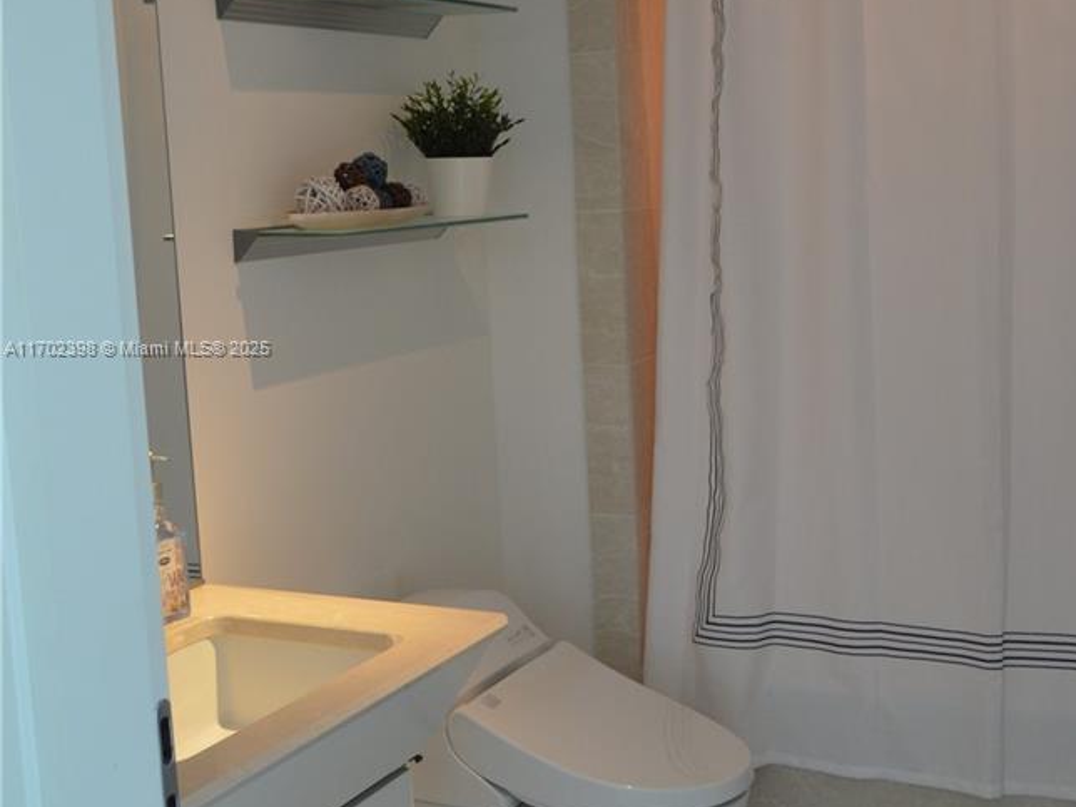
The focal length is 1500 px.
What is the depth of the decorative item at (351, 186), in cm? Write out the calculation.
Endpoints: (295, 206), (423, 203)
Actual size ~ 21.9 cm
Apparent size = sqrt((423 - 295)**2 + (206 - 203)**2) = 128 px
Depth = focal length * actual size / apparent size = 1500 * 21.9 / 128 = 256.6 cm
